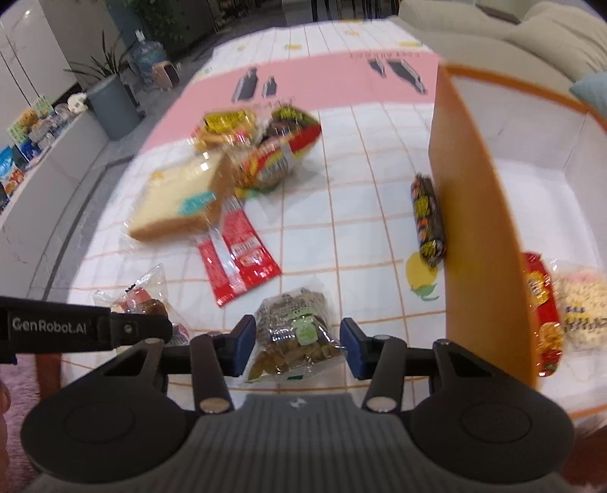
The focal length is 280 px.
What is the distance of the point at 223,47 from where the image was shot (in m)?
0.746

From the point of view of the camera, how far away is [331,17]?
92.83 inches

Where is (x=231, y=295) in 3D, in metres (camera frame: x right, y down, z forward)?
(-0.058, 0.033, 0.234)

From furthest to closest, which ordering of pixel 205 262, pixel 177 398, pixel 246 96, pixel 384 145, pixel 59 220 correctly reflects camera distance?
pixel 59 220 → pixel 246 96 → pixel 384 145 → pixel 205 262 → pixel 177 398

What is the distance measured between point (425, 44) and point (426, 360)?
31.01 inches

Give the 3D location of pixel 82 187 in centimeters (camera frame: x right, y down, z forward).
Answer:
(-121.5, -38.4, 121.1)

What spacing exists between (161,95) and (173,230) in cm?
204.3

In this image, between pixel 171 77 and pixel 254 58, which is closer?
pixel 254 58

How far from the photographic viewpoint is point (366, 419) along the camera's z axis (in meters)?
0.051

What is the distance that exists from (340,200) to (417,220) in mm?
79

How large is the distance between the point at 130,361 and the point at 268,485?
60 millimetres

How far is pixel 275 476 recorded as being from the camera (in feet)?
0.121

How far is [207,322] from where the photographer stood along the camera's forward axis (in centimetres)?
22.8

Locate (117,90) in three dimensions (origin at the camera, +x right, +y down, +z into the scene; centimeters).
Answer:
(-109.7, -100.0, 122.0)

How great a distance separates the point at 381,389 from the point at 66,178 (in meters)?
1.777

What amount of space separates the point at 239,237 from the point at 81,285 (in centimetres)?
23.0

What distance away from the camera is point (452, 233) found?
0.653 feet

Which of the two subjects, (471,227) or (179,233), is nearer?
(471,227)

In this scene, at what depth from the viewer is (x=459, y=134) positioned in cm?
16.7

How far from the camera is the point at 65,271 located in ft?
2.907

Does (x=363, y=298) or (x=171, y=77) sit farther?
(x=171, y=77)

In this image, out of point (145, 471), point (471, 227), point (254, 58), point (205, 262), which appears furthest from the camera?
point (254, 58)

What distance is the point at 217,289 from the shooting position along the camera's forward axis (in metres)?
0.239
